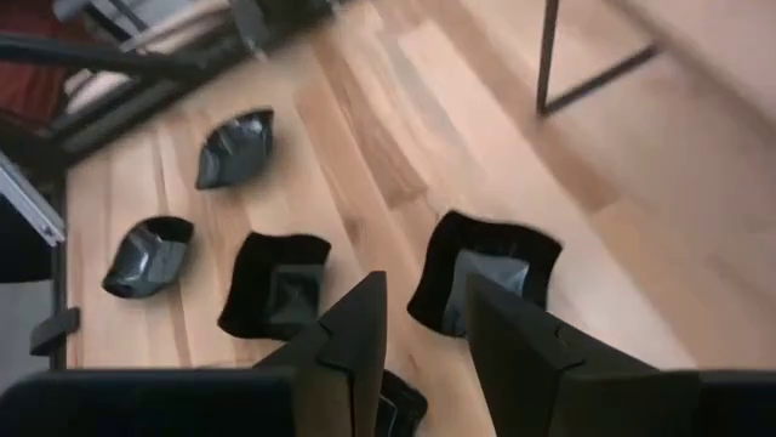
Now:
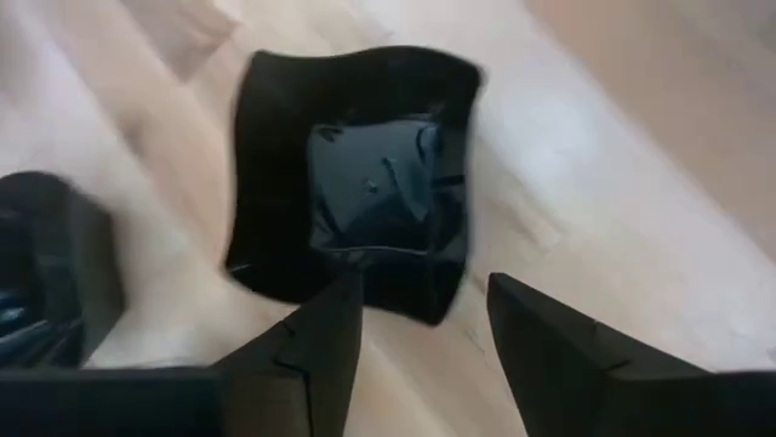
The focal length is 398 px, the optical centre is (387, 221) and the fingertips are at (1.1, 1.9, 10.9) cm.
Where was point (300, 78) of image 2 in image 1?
[467, 227]
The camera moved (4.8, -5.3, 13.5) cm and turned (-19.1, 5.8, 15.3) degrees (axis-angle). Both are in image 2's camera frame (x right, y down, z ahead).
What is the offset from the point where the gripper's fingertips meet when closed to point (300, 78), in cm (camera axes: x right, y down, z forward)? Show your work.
Same point in image 1: (467, 227)
Lens distortion: small
Without the rotation = (467, 227) rotated by (19.1, -5.8, -15.3) degrees = (410, 75)
Parallax in x = 410 − 300 = 110 px
Pixels from centre = 410 − 387 = 23 px
Depth = (focal length × move right − pixels from centre × move ahead) ÷ parallax = (398 × 4.8 − 23 × 13.5) ÷ 110 = (1910.4 − 310.5) ÷ 110 = 1599.9 ÷ 110 = 14.5 cm
Right of the camera = (x − centre x) × depth ÷ focal length = (300 − 387) × 14.5 ÷ 398 = -3.2 cm
Down from the camera = (y − centre y) × depth ÷ focal length = (78 − 221) × 14.5 ÷ 398 = -5.2 cm
From the fingertips = (right, down, depth) − fingertips = (-3.2, -5.2, 14.5) − (1.1, 1.9, 10.9) = (-4.3, -7.1, 3.6) cm
Between the fingers? no
